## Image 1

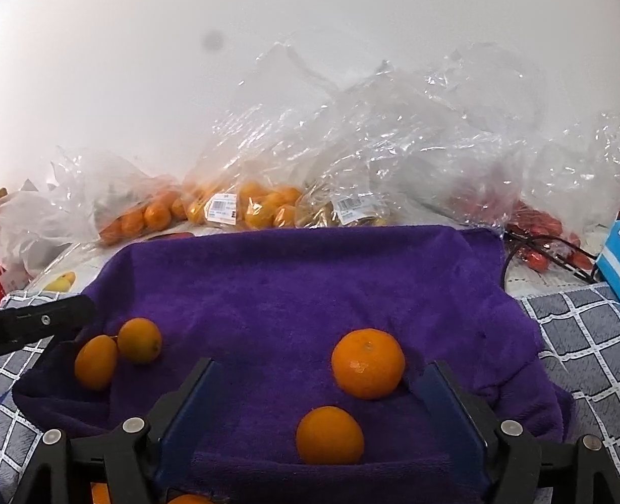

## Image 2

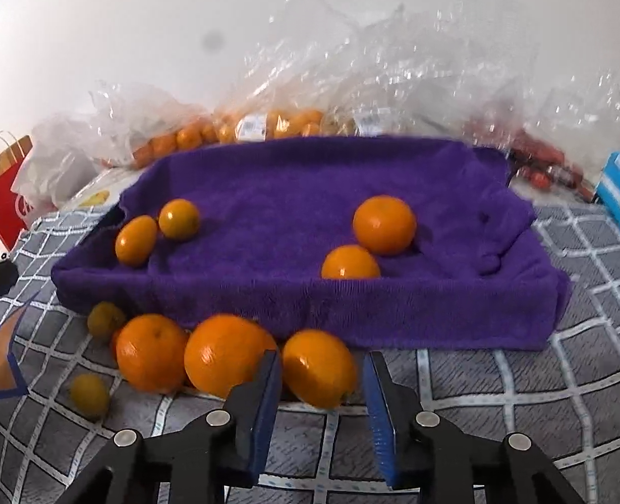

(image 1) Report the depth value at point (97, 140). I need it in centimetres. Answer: 45.6 cm.
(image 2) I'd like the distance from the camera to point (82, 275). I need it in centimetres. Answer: 16.7 cm.
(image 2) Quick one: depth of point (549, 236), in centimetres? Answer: 20.0 cm.
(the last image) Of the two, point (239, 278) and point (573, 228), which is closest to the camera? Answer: Point (239, 278).
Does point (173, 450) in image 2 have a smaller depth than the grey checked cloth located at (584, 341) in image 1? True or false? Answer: True.
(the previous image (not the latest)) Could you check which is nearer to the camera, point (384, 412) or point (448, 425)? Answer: Point (448, 425).
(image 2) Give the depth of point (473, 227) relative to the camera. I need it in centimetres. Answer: 20.9 cm.
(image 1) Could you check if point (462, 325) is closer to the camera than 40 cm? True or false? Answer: True.
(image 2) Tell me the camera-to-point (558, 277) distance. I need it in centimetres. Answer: 15.1 cm.
